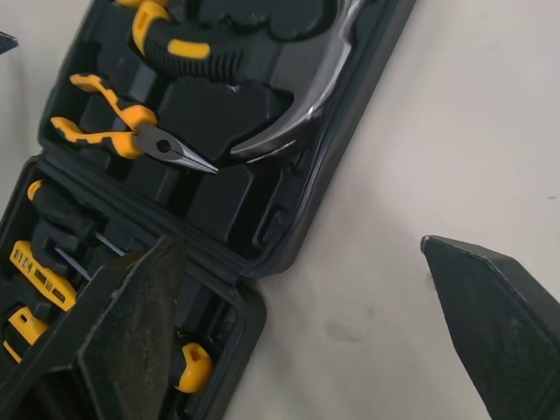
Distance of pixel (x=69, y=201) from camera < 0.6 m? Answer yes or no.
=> yes
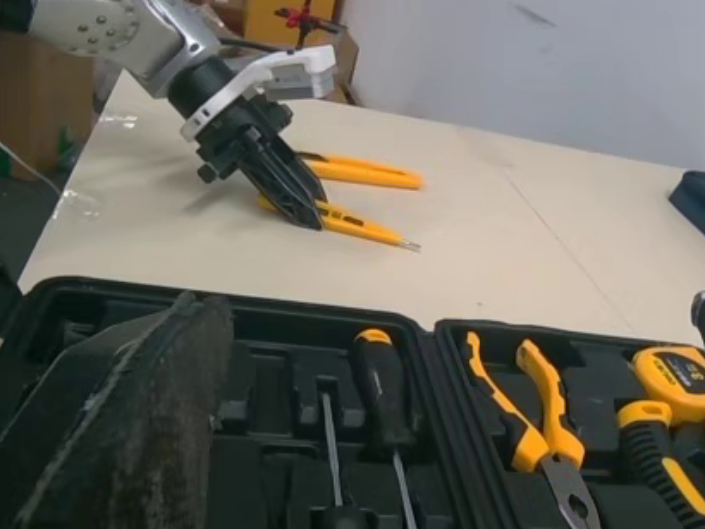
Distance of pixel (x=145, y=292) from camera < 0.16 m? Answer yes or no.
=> no
